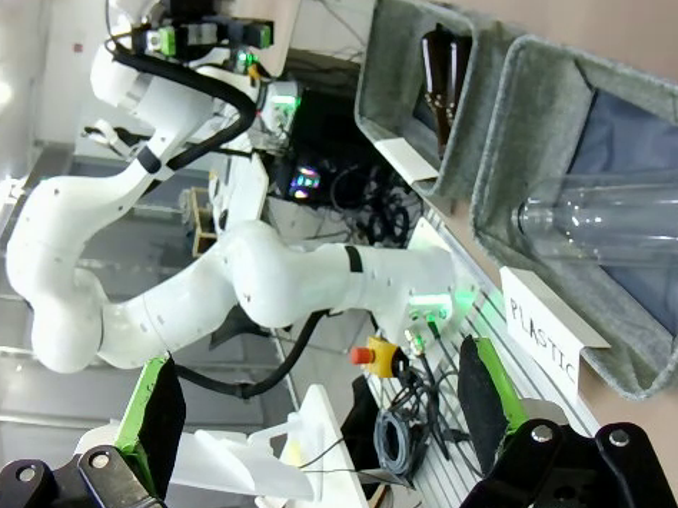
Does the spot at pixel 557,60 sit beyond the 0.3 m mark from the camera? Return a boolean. True
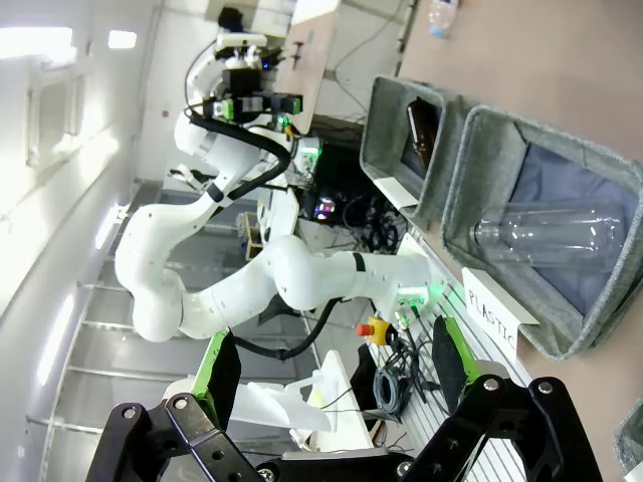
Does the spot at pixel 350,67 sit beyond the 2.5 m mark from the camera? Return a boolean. False
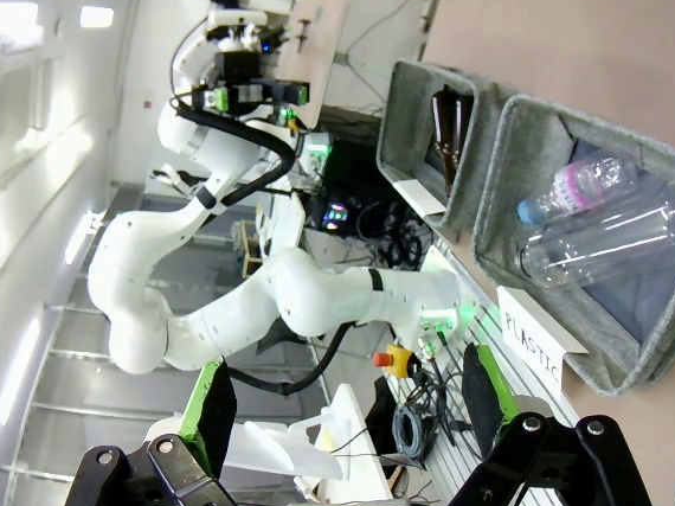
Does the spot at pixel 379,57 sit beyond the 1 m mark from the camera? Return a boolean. True
